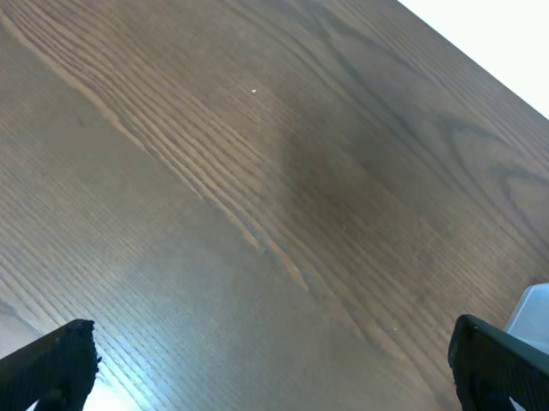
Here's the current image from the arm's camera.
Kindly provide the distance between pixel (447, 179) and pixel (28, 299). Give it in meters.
0.446
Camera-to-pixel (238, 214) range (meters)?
0.378
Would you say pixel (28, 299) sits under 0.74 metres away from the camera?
Yep
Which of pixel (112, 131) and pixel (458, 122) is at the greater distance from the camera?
pixel (458, 122)
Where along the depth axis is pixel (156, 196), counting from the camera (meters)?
0.370
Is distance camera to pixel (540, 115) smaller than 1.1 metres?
Yep
